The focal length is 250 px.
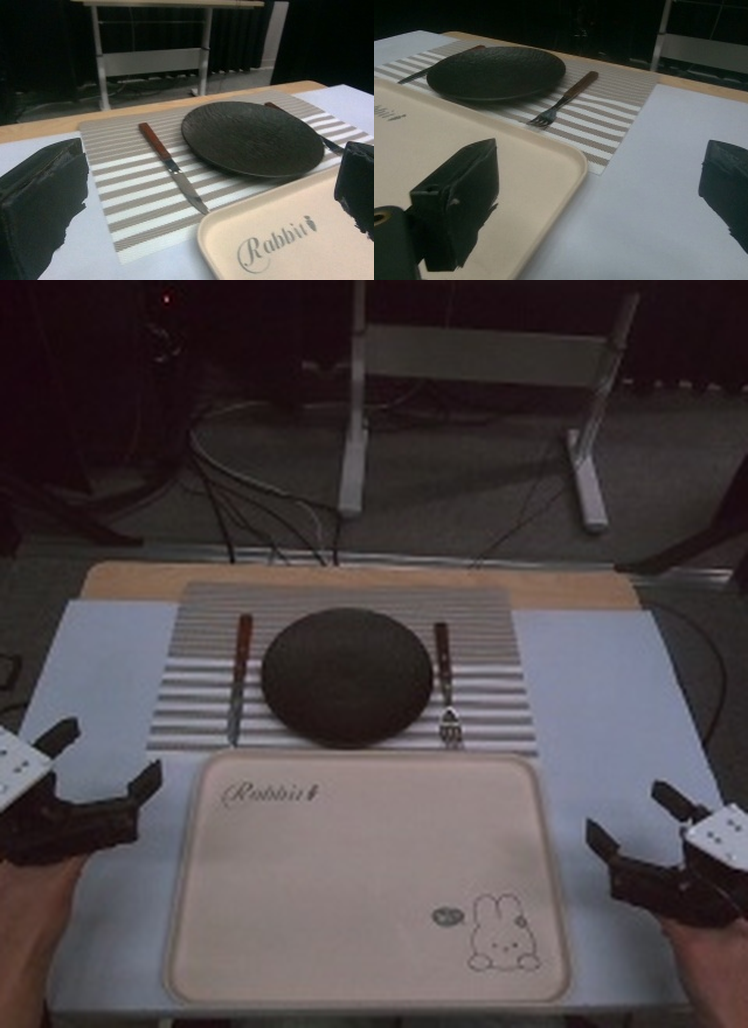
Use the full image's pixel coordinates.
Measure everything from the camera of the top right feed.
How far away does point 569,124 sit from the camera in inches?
12.50

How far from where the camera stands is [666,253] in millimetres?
184

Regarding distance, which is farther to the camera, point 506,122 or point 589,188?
point 506,122

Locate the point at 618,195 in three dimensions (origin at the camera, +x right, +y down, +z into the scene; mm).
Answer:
(53, 50, 228)

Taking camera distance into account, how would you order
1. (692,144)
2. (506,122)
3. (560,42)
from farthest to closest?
(560,42) > (506,122) > (692,144)

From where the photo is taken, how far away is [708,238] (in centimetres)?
19.3

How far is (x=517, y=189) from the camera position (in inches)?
9.12

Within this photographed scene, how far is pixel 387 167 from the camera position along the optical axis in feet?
0.833

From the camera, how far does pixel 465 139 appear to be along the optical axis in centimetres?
28.9

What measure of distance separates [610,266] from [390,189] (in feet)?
0.657

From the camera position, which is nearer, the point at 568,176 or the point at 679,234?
the point at 679,234

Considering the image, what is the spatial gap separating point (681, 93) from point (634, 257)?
0.956 feet

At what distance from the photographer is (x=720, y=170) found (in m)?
0.083

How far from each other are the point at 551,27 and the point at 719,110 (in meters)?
1.399

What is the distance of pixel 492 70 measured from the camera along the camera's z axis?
1.406 ft

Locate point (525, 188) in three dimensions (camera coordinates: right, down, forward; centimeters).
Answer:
(-3.2, 4.4, 23.2)

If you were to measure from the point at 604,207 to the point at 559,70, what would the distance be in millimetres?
254
